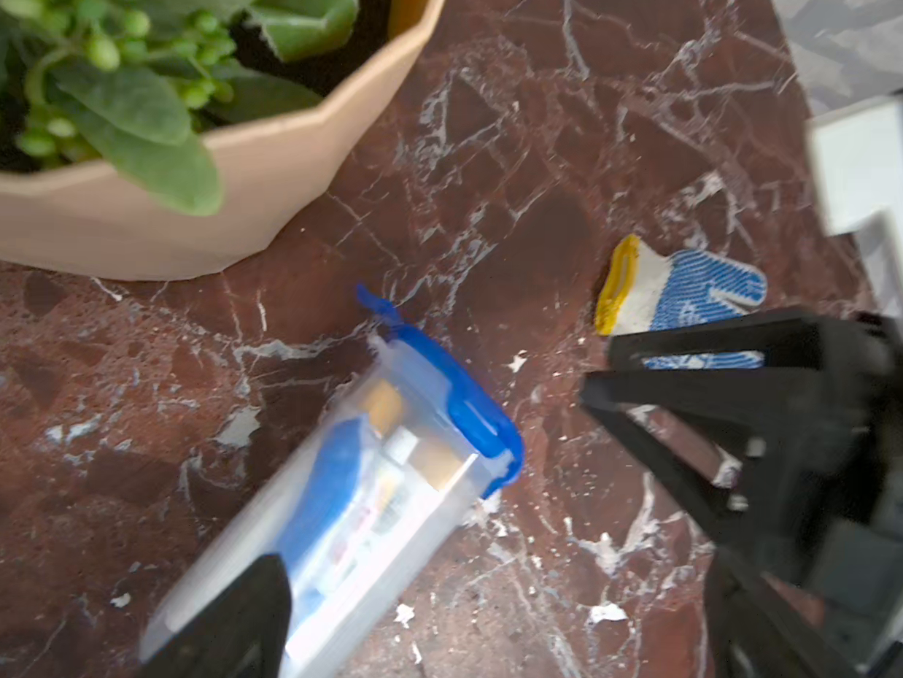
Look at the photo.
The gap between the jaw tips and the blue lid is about 10 cm.
